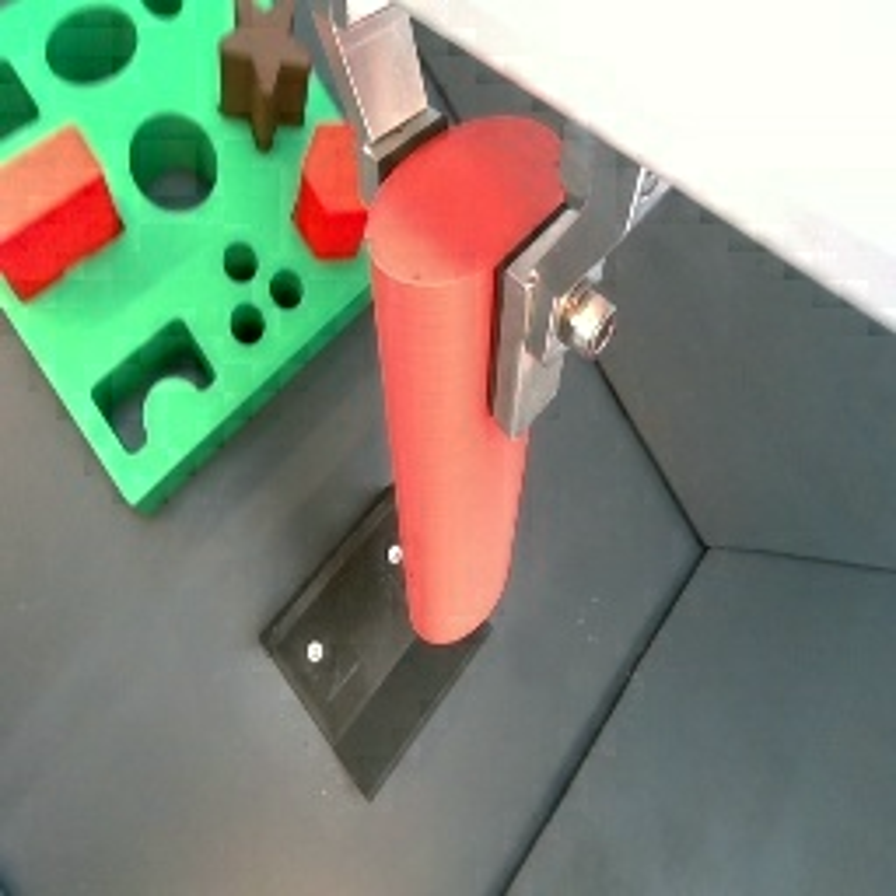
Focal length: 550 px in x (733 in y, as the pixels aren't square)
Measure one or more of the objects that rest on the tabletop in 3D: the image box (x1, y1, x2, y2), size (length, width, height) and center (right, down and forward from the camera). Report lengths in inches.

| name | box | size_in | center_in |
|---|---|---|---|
| black rectangular plate | [262, 490, 490, 798] | [4.3, 4.2, 2.5] | [-1.9, 3.8, 14.5] |

